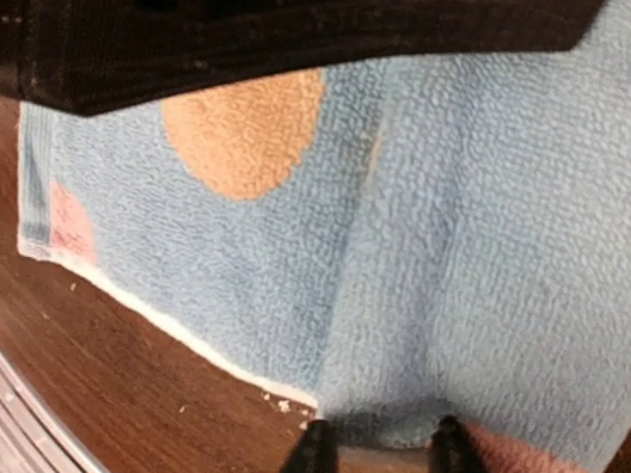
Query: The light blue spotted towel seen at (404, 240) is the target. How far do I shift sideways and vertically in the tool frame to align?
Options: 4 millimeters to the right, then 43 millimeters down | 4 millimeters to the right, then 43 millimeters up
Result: 4 millimeters to the right, then 43 millimeters up
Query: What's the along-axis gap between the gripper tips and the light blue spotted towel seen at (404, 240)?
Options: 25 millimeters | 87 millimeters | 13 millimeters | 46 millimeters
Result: 13 millimeters
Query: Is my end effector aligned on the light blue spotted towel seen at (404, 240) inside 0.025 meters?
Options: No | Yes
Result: No
